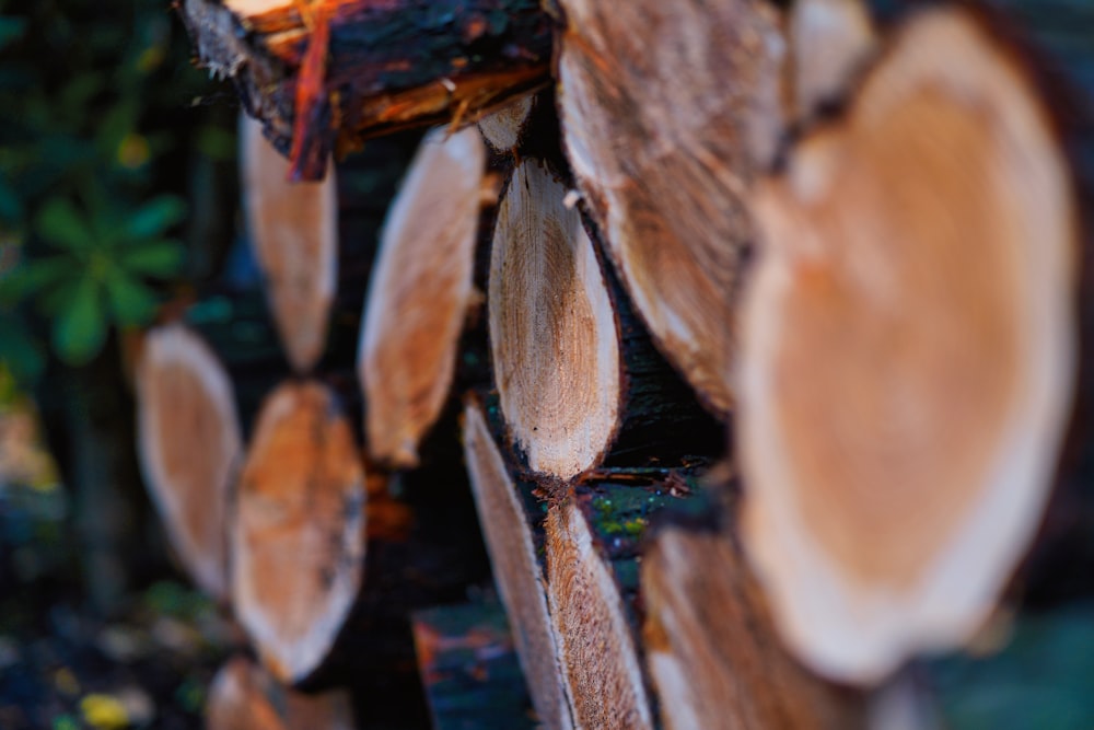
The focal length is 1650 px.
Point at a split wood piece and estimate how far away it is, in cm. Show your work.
Pixel: (907, 355)
Opposite edges: (858, 678), (956, 10)
Size in the image = √((956 - 858)² + (678 - 10)²) = 675 px
Actual size ≈ 16.5 cm
Depth = focal length × actual size / size in the image = 1650 × 16.5 / 675 = 40.3 cm
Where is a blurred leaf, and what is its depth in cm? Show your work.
Pixel: (80, 324)
Opposite edges: (72, 363), (91, 277)
Size in the image = √((91 - 72)² + (363 - 277)²) = 88 px
Actual size ≈ 4.8 cm
Depth = focal length × actual size / size in the image = 1650 × 4.8 / 88 = 90.0 cm
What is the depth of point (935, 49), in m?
0.403
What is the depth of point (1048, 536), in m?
0.387
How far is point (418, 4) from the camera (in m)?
0.506
